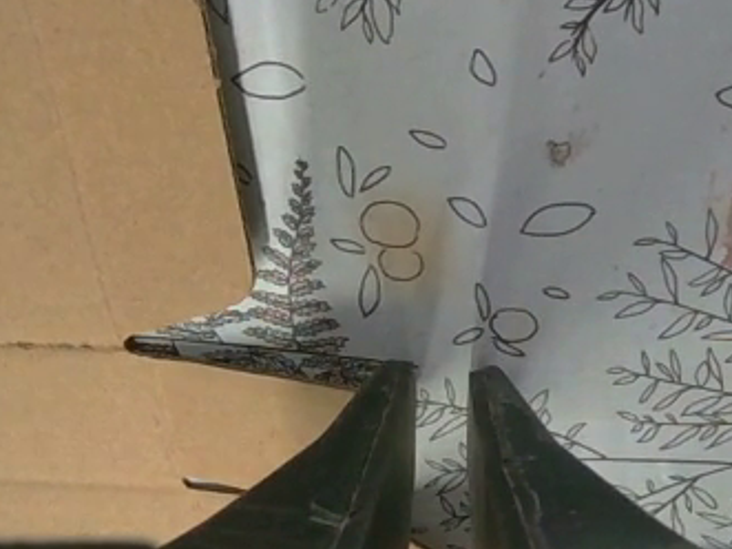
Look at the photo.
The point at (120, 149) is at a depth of 5.7 inches.
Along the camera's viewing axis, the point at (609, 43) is 4.8 inches out.
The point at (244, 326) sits 6.2 inches from the camera.
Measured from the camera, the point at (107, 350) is 6.5 inches away.
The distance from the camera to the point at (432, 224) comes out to 5.5 inches.
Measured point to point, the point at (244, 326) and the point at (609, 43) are 2.9 inches apart.
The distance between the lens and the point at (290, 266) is 5.9 inches.
